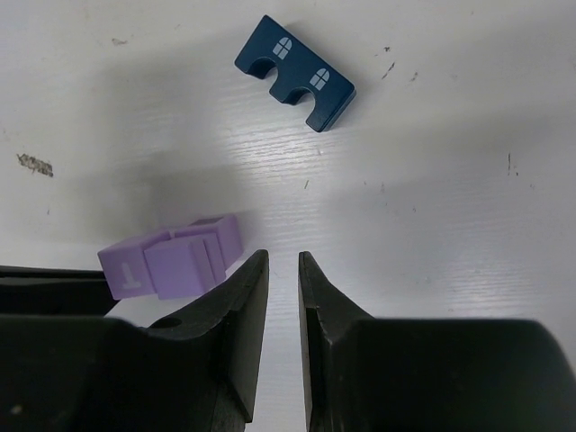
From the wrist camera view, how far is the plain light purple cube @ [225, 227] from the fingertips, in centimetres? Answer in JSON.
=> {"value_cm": 8.4}
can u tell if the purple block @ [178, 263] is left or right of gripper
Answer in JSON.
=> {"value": "left"}
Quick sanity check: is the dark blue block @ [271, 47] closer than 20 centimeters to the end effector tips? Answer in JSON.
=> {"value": true}
